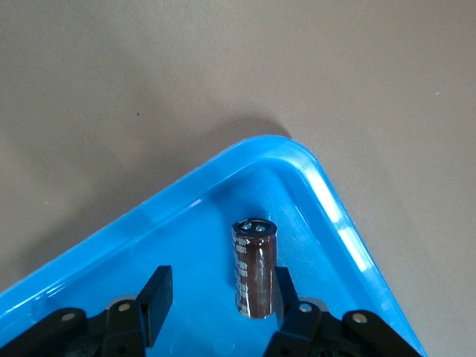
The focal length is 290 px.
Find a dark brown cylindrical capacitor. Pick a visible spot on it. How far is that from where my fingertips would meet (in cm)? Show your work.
Where the fingertips would meet: pixel (222, 290), depth ≈ 16.4 cm
Dark brown cylindrical capacitor: pixel (253, 233), depth ≈ 18.2 cm
Forward = object depth − fingertip depth = 18.2 − 16.4 = 1.8 cm
Right of the fingertips ≈ 1.9 cm
Down from the fingertips ≈ -2.9 cm
Total distance = √(forward² + right² + down²) = √(1.8² + 1.9² + (-2.9)²) = 3.9 cm
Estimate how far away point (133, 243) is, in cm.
20.4
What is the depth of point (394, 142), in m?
0.20
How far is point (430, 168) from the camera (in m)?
0.20
